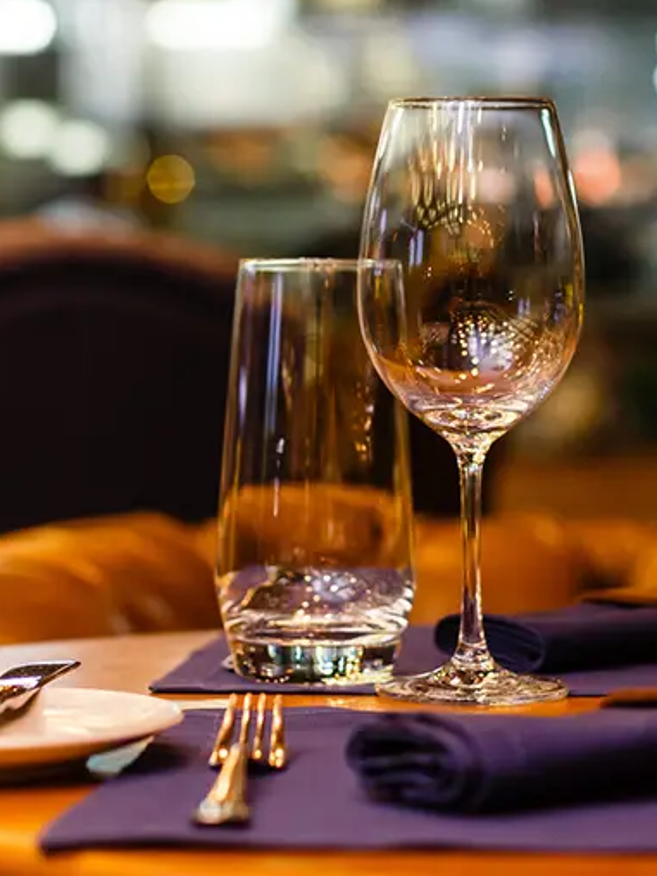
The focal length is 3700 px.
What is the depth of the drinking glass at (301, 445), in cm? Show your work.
Opposite edges: (314, 258), (314, 684)
Physical span ≈ 16.2 cm
Span in pixels = 684 − 258 = 426 px
Depth = focal length × physical span ÷ span in pixels = 3700 × 16.2 ÷ 426 = 140.7 cm
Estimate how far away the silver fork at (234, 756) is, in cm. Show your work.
Opposite edges: (266, 693), (227, 825)
Physical span ≈ 4.5 cm
Span in pixels = √((266 − 227)² + (825 − 693)²) = 138 px
Depth = focal length × physical span ÷ span in pixels = 3700 × 4.5 ÷ 138 = 120.7 cm
